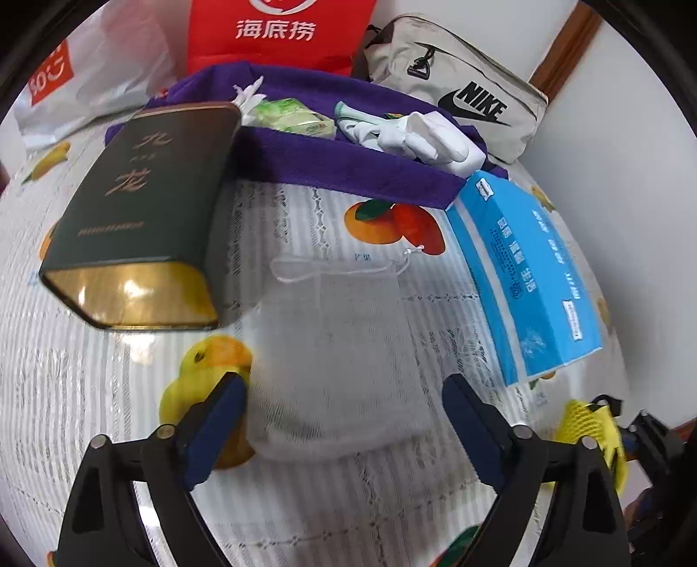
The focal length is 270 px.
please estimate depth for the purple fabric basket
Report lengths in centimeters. 17.1 cm
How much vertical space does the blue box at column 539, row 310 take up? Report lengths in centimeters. 6.0 cm
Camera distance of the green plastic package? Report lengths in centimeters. 17.3 cm
